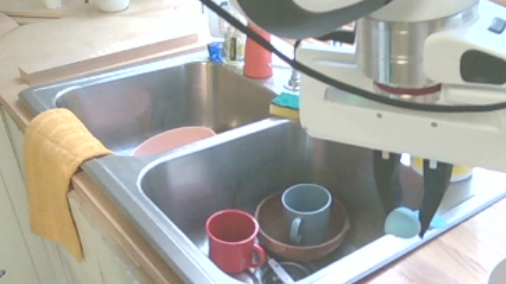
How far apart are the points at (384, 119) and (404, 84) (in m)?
0.05
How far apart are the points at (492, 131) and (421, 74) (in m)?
0.07
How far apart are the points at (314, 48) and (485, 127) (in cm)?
15.3
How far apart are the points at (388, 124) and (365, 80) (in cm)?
4.1
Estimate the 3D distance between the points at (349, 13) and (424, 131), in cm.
14.9
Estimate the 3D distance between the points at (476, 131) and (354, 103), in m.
0.10
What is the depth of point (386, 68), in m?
0.39
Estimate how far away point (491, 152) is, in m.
0.41
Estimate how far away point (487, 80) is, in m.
0.36
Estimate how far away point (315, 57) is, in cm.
44.6
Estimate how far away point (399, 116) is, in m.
0.44
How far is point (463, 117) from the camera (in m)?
0.41
